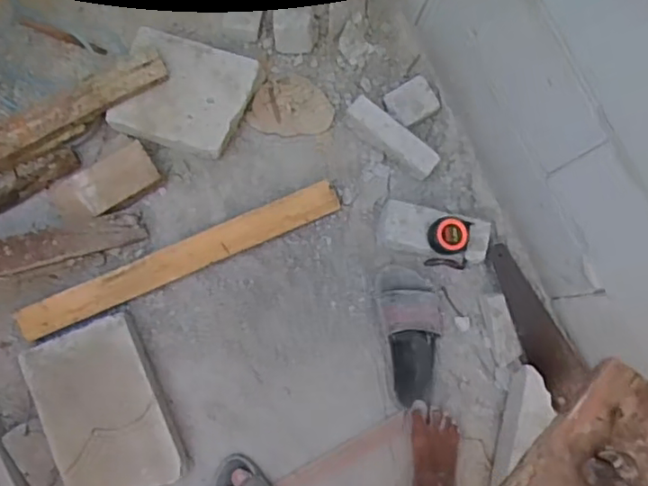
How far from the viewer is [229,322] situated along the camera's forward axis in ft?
3.918

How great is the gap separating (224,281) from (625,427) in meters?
0.862

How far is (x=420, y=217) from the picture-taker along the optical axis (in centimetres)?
119.7

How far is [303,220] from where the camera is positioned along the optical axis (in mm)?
1202

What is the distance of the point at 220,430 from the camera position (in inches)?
45.70

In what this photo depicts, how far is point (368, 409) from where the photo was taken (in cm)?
120.8

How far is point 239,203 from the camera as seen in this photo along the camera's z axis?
124.5 centimetres

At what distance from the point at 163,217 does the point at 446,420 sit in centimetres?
66.7

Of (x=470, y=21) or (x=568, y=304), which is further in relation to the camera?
(x=568, y=304)

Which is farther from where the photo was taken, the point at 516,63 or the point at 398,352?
the point at 398,352

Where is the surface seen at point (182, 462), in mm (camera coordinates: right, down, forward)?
(-262, 406, 1126)

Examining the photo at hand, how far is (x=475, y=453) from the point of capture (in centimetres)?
120.1

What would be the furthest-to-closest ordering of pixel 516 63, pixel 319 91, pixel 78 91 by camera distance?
pixel 319 91 → pixel 78 91 → pixel 516 63

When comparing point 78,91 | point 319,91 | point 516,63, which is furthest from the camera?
point 319,91

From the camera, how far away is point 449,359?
1218 millimetres

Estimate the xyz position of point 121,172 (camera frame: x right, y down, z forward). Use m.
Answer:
(-0.389, -0.135, 1.158)

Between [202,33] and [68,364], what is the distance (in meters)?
0.722

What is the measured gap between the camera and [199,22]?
4.197 ft

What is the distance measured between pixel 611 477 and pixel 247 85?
945mm

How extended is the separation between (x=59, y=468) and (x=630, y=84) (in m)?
1.060

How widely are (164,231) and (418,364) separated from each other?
0.560 meters

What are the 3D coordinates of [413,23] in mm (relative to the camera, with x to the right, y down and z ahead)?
(181, -447, 1273)

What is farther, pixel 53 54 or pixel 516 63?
pixel 53 54
